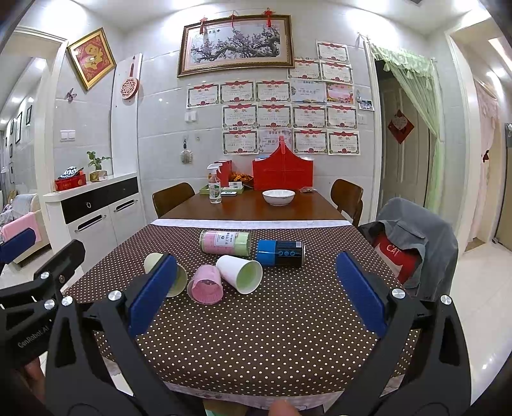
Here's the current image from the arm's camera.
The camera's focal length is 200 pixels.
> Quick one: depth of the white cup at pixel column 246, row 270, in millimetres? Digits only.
404
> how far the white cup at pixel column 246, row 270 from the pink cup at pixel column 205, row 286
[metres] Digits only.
0.097
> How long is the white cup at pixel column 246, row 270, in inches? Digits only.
4.0
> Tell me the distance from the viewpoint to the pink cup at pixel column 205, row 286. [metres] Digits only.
0.345
